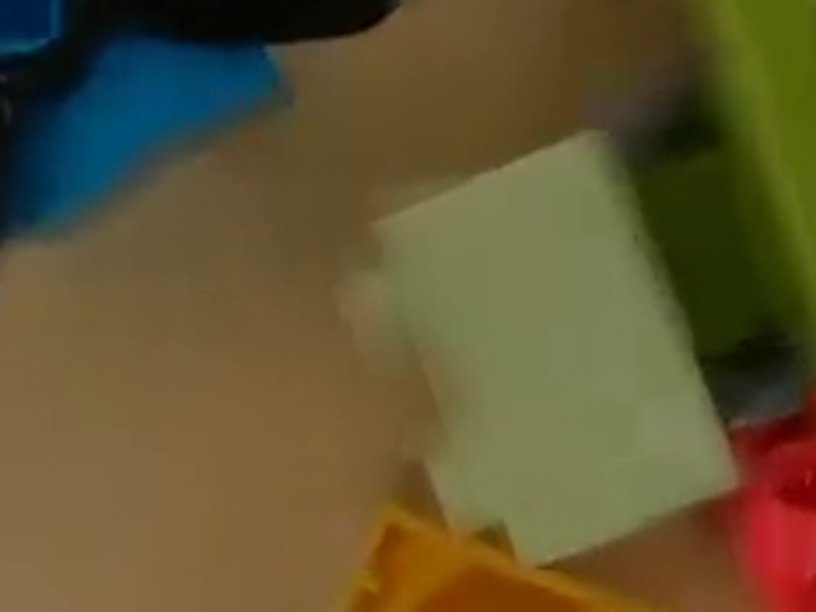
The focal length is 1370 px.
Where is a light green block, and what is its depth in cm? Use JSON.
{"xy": [523, 292], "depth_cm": 11.7}
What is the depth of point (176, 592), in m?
0.159
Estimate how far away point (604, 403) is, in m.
0.118
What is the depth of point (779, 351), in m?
0.130
